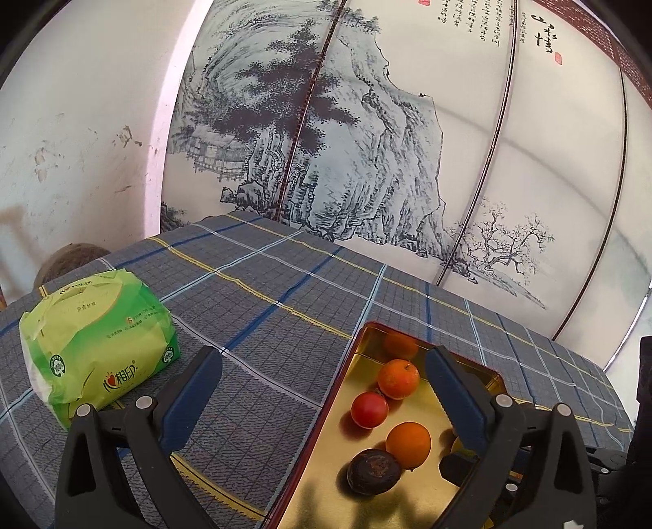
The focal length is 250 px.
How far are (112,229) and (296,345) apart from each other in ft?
2.90

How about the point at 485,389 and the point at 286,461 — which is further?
the point at 286,461

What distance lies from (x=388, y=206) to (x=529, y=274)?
1.524 feet

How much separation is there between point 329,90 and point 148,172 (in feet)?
2.35

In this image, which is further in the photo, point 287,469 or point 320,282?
point 320,282

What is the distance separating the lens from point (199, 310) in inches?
9.86

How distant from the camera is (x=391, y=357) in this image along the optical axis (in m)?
0.25

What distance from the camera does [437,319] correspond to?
1.291ft

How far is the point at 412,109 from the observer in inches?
19.31

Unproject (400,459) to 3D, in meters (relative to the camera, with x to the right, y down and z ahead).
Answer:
(0.056, 0.135, 0.143)

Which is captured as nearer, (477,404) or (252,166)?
(477,404)

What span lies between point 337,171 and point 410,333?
1.472 ft

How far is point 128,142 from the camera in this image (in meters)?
0.57

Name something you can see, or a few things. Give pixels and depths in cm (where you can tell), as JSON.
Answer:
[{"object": "green tissue pack", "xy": [98, 346]}, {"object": "dark round fruit", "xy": [374, 472], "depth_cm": 12.8}, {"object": "red tomato", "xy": [369, 410], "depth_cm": 17.5}]

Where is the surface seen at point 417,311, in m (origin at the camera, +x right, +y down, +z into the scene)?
(0.156, 0.058, 0.398)

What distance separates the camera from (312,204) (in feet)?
2.14

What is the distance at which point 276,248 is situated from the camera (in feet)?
1.49

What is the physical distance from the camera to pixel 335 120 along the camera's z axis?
54.3 cm
